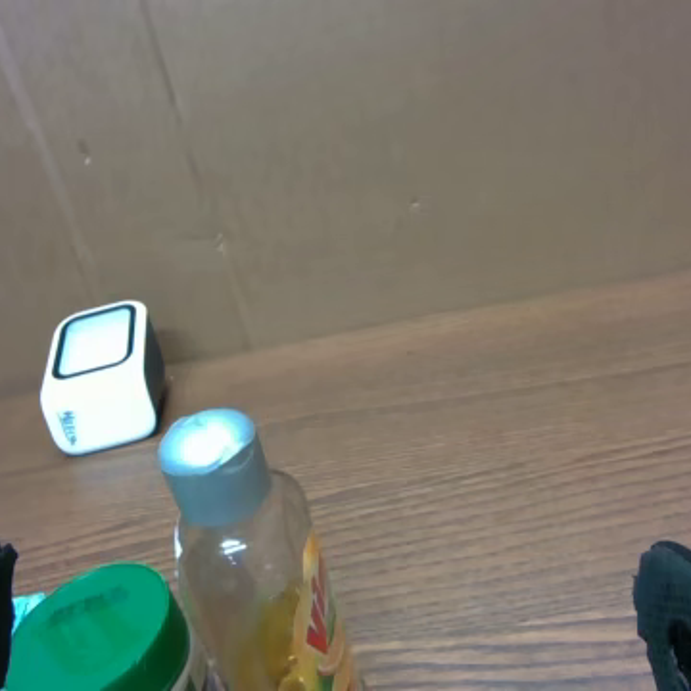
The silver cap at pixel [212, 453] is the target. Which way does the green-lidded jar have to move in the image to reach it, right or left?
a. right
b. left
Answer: a
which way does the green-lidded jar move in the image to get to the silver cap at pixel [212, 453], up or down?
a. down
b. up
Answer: b
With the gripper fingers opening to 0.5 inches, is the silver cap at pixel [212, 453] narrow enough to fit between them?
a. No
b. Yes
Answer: a
